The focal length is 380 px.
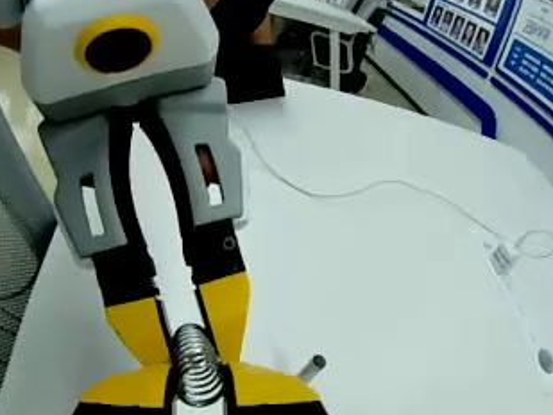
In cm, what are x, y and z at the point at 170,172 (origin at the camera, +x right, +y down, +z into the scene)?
(-4.5, -1.5, 15.7)

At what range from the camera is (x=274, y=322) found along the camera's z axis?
12.95 inches

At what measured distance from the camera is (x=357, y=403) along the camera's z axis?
0.29m

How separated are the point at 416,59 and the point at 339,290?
3804 mm

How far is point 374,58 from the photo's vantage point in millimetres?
4400

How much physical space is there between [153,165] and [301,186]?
0.642ft

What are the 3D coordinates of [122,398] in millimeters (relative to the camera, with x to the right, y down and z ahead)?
(-35, 47, 78)

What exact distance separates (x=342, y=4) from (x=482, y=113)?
137.4cm

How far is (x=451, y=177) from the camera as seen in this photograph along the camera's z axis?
686 millimetres

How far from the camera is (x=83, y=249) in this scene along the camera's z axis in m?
0.13

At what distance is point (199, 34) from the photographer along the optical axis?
0.391 feet

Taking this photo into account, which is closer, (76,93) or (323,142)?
(76,93)

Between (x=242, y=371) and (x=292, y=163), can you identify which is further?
(x=292, y=163)

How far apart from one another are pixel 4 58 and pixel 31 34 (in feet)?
10.20

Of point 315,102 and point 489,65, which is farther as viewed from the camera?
point 489,65

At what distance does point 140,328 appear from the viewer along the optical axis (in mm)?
134

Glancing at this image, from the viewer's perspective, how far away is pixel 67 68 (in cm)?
10.5

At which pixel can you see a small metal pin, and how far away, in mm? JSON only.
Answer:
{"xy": [312, 369], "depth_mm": 243}
